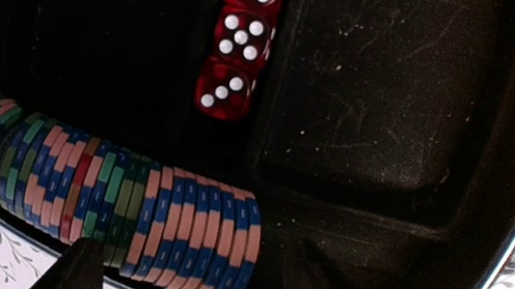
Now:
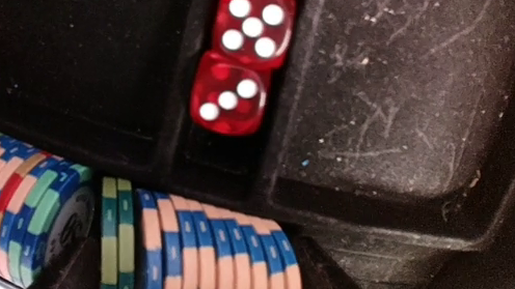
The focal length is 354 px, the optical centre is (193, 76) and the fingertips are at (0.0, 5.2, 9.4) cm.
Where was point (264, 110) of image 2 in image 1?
[250, 101]
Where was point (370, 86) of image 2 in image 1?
[343, 88]
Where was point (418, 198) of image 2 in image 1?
[390, 189]
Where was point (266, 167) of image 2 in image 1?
[251, 148]
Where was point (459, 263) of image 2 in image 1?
[430, 255]
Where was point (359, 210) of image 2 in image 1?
[332, 192]
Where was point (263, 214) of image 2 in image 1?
[244, 187]
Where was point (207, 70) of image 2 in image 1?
[207, 69]
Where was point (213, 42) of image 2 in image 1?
[213, 49]
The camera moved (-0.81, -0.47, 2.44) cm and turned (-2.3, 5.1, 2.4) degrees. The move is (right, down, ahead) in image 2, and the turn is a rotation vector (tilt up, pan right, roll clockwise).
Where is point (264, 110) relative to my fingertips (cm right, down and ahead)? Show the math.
In image 1: (250, 101)
Lens distortion: small
Without the rotation = (250, 101) rotated by (2.3, -5.1, -2.4) degrees = (219, 85)
Shift in x = 219 - 264 = -45 px
Pixels from centre = 219 - 193 = 26 px
Depth = (focal length * move right - pixels from centre * move ahead) / shift = (354 * (-0.81) - 26 * 2.44) / (-45) = (-286.74 - 63.44) / (-45) = -350.18 / (-45) = 7.8 cm
Right of the camera = (x - centre x) * depth / focal length = (264 - 193) * 7.8 / 354 = 1.6 cm
Down from the camera = (y - centre y) * depth / focal length = (110 - 76) * 7.8 / 354 = 0.7 cm
From the fingertips = (right, down, depth) - fingertips = (1.6, 0.7, 7.8) - (0.0, 5.2, 9.4) = (1.6, -4.5, -1.6) cm
Between the fingers? no
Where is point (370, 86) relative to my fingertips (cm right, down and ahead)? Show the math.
In image 1: (343, 88)
Lens distortion: noticeable, but triangulation still works here
Without the rotation = (343, 88) rotated by (2.3, -5.1, -2.4) degrees = (307, 68)
Shift in x = 307 - 370 = -63 px
Pixels from centre = 307 - 193 = 114 px
Depth = (focal length * move right - pixels from centre * move ahead) / shift = (354 * (-0.81) - 114 * 2.44) / (-63) = (-286.74 - 278.16) / (-63) = -564.9 / (-63) = 9.0 cm
Right of the camera ≈ 4.9 cm
Down from the camera ≈ 0.3 cm
From the fingertips = (right, down, depth) - fingertips = (4.9, 0.3, 9.0) - (0.0, 5.2, 9.4) = (4.9, -4.9, -0.4) cm
Between the fingers? no
